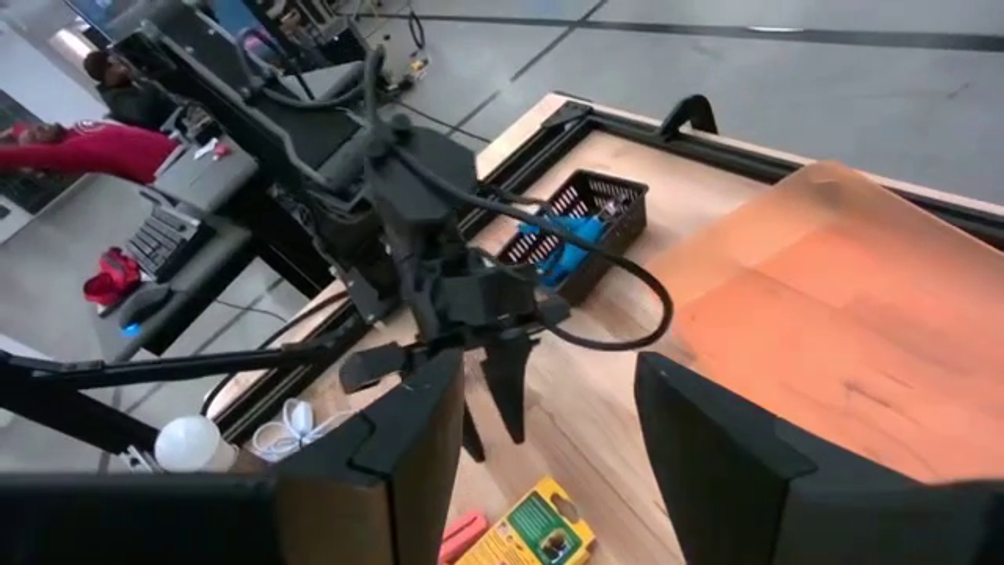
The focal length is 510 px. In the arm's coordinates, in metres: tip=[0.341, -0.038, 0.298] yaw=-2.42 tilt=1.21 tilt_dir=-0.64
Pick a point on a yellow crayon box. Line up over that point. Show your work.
Yellow crayon box: at (542, 535)
Going straight down, the gripper lands: below the image
Gap right in the image: about -0.143 m
Gap up in the image: about 0.082 m
Image right, in the arm's axes = (cos(yaw), sin(yaw)) = (cos(-2.42), sin(-2.42)) = (-0.751, -0.661)
Image up, in the arm's axes = (-sin(yaw), cos(yaw)) = (0.661, -0.751)
Move = gap right * image right + gap up * image up = -0.143 * (-0.751, -0.661) + 0.082 * (0.661, -0.751) = (0.162, 0.033) m
New position = tip + move = (0.341, -0.038) + (0.162, 0.033) = (0.503, -0.005) m
Distance to move = sqrt(0.162^2 + 0.033^2) = 0.165 m
Lined up to begin with (within 0.02 m)? 0.165 >= 0.02, so no
